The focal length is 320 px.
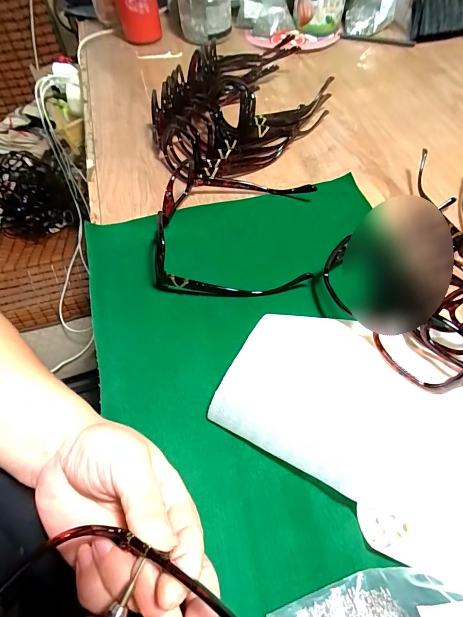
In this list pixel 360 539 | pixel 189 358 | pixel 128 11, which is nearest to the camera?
pixel 360 539

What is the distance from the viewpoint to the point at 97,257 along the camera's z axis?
32.2cm

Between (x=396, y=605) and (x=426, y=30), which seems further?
(x=426, y=30)

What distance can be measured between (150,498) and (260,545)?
86 millimetres

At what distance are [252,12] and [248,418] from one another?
2.295 feet

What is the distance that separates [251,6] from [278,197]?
46.0cm

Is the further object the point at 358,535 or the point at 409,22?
the point at 409,22

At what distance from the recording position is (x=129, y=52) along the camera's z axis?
569 millimetres

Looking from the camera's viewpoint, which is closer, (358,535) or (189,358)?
(358,535)

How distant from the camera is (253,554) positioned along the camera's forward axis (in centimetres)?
18.8

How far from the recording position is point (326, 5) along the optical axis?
0.560 metres

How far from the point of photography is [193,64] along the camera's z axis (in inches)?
17.10

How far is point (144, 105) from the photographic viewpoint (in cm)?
47.6

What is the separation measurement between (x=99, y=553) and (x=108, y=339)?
0.158 meters

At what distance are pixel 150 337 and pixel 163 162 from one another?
0.804ft

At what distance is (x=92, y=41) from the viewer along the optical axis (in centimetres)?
57.7

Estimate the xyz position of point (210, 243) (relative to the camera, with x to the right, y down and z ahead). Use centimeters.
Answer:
(-2.2, -6.7, 34.1)

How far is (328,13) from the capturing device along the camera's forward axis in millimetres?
566

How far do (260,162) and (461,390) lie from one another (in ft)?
1.056

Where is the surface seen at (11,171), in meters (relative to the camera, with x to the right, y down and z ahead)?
(-0.573, -0.353, 0.896)

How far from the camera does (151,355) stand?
10.71 inches

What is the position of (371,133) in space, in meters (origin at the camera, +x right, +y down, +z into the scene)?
(0.188, -0.230, 0.429)

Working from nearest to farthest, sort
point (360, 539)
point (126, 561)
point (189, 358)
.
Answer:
point (126, 561)
point (360, 539)
point (189, 358)
